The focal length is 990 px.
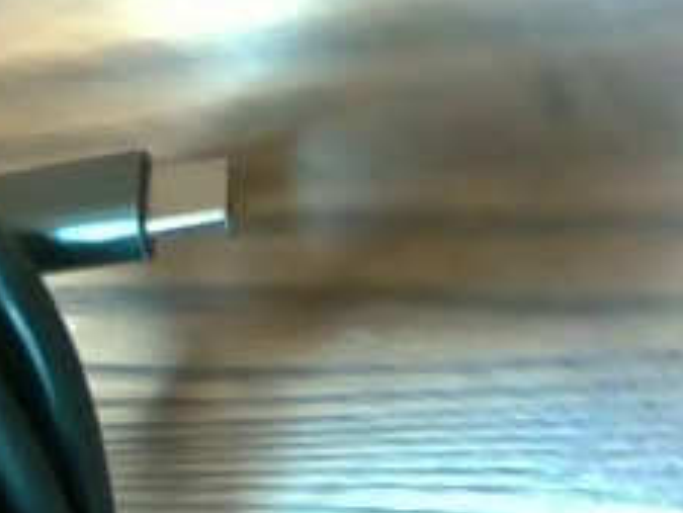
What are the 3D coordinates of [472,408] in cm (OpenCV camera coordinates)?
(1.6, 1.9, 13.3)

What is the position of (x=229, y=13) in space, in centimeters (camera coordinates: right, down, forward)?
(-1.5, -3.1, 12.7)

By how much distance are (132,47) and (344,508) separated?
0.07 metres

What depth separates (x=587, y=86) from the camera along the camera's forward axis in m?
0.12

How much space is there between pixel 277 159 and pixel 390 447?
4.1 cm

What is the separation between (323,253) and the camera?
0.430ft

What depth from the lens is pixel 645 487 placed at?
0.433 feet

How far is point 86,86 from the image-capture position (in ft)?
0.43

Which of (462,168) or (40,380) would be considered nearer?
(40,380)

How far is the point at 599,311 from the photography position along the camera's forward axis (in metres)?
0.13

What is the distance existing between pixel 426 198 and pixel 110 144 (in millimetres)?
42

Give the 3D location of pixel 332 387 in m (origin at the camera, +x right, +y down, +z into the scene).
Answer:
(-0.002, 0.017, 0.135)

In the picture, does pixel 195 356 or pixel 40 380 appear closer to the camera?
pixel 40 380

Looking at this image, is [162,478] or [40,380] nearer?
[40,380]

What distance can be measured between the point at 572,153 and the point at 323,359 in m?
0.04

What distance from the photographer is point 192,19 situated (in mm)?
128

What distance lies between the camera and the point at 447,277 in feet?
0.43

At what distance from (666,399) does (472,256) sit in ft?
0.09

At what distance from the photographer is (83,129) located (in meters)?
0.13

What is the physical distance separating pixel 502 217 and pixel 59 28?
0.06 m

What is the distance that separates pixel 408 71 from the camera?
126 mm
